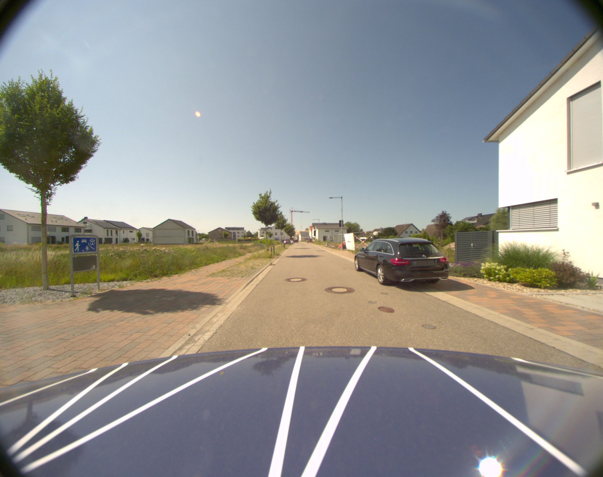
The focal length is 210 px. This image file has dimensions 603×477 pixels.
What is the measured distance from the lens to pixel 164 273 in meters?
8.57

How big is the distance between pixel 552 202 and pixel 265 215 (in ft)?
54.2

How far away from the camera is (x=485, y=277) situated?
22.3 ft

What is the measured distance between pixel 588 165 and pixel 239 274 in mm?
12311

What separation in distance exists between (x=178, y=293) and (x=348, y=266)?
8.50m

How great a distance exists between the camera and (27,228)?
52693 millimetres

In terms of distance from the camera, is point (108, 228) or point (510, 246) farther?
point (108, 228)

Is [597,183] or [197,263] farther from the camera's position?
[197,263]

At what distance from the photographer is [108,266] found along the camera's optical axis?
8.47 m

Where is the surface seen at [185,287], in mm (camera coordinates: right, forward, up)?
(-4006, 7255, -1587)

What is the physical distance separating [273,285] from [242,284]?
126 cm

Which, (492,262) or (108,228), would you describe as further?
(108,228)

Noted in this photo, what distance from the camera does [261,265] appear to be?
13142 millimetres

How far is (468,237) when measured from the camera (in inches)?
422

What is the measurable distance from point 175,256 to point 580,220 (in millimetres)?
14637

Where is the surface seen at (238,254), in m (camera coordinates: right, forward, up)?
(-5.74, 18.82, -1.19)

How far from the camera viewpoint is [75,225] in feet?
208

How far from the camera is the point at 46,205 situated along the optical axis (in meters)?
5.95

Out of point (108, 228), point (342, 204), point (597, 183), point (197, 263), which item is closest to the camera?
point (597, 183)

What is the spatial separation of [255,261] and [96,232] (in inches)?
3505

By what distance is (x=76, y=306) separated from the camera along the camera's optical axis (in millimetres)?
5145

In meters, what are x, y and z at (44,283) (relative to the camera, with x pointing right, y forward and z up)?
(-8.50, 6.98, -1.40)

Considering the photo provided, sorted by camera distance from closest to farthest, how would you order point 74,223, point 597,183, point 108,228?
point 597,183 → point 74,223 → point 108,228
